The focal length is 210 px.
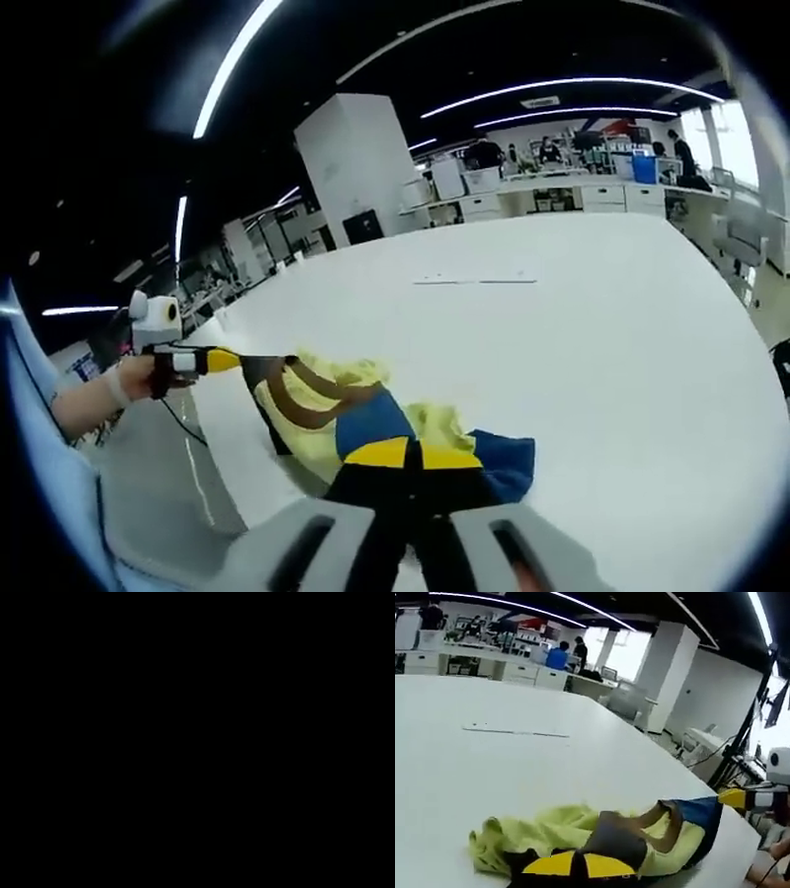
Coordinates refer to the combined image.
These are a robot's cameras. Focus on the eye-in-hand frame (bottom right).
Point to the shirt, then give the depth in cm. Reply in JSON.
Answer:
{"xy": [548, 835], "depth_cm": 20.7}

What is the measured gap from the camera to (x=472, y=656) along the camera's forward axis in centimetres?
190.0

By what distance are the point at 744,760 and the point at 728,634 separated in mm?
4175

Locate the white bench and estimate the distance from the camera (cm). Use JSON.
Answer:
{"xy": [400, 791], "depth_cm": 19.7}

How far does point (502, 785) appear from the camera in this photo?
309 millimetres

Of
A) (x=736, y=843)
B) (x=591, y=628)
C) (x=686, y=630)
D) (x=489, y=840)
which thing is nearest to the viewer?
(x=489, y=840)

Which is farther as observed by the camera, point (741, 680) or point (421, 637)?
point (741, 680)

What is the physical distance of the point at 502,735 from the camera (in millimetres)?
462

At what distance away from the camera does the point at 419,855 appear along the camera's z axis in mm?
140

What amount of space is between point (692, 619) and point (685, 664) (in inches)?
43.91

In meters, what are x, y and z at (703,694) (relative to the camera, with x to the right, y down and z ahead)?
(2.708, -1.158, 4.500)

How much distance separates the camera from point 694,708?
4.659 metres

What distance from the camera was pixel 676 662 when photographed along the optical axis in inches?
156.23

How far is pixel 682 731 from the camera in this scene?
15.979 feet

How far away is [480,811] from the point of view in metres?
0.241

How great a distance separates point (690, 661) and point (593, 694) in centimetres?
276.7

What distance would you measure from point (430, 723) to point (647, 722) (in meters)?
3.930

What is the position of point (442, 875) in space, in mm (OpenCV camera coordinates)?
(-153, 135, 137)

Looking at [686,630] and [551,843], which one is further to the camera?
[686,630]
